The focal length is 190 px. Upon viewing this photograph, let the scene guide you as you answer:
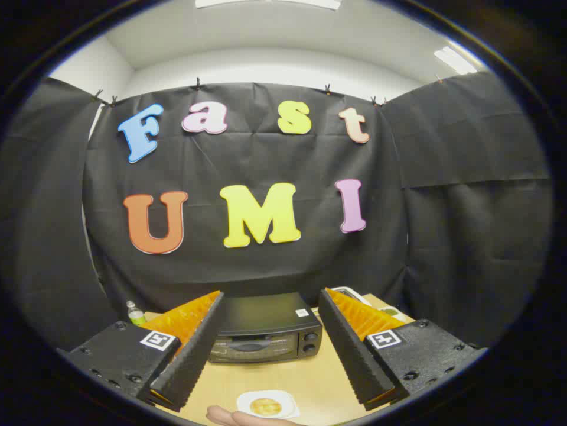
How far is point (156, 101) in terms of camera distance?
74.7 cm

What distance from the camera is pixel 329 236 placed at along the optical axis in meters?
0.902

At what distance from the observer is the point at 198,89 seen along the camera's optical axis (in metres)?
0.826

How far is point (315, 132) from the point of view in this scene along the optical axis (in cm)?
99.9

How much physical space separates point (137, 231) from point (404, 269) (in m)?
1.510

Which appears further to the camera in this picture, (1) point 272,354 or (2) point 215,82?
(2) point 215,82

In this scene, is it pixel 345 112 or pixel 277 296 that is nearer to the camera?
pixel 277 296

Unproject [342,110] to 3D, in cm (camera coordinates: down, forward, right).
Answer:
(-77.9, 106.9, 40.1)

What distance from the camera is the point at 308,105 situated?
100.9 centimetres

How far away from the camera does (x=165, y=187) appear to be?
2.464 ft

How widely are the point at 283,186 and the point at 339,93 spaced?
0.953m

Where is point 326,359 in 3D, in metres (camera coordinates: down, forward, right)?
(0.518, 0.422, 0.144)

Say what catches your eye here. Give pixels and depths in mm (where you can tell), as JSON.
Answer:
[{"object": "small white plate", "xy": [268, 406]}, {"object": "black toaster oven", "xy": [268, 331], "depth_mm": 396}, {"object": "wooden table", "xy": [315, 378]}, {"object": "small plastic bottle", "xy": [134, 313], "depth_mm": 410}]

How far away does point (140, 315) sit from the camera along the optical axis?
0.427 metres

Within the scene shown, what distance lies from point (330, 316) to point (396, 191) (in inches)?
46.81

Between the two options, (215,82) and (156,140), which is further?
(215,82)

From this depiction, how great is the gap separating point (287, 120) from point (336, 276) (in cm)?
97.9

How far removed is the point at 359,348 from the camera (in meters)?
0.061
